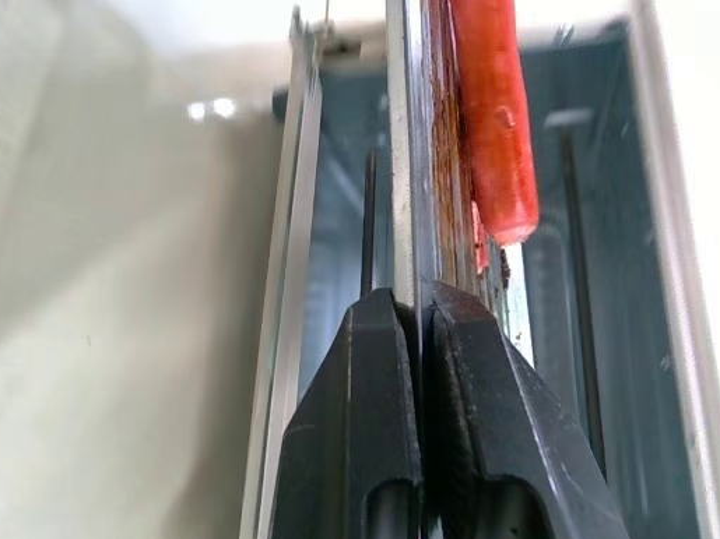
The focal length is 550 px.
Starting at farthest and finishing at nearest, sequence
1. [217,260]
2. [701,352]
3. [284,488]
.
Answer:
[217,260], [701,352], [284,488]

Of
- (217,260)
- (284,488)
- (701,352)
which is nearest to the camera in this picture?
(284,488)

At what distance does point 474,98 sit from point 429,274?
6.9 cm

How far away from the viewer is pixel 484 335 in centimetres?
7.0

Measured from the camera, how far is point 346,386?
6.5 centimetres

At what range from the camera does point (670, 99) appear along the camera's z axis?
198 mm

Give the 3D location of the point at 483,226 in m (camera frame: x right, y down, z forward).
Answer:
(0.033, -0.011, 0.145)

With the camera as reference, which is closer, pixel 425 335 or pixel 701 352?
pixel 425 335

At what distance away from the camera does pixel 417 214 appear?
3.22 inches

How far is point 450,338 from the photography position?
0.070m

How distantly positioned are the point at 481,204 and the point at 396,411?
0.091 meters

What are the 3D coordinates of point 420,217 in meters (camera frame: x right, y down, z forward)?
(0.009, -0.008, 0.082)

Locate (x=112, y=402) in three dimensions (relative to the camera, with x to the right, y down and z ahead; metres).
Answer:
(-0.080, 0.043, 0.180)

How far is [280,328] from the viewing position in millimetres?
213

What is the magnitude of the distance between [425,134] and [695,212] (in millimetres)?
139

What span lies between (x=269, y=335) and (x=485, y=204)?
105mm

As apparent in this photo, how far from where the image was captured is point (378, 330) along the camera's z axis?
0.072 m

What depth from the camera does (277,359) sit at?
0.209 meters

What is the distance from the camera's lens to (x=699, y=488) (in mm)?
163

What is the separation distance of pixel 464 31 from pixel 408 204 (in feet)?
0.235

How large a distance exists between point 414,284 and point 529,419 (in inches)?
1.01

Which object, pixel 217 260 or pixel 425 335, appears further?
pixel 217 260
